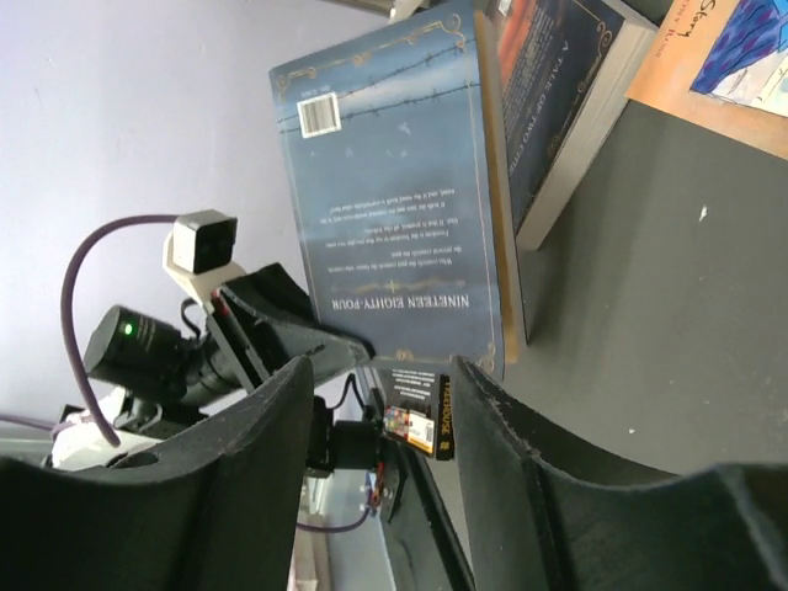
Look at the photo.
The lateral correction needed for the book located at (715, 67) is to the right.
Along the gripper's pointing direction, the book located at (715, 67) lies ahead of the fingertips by 5 inches.
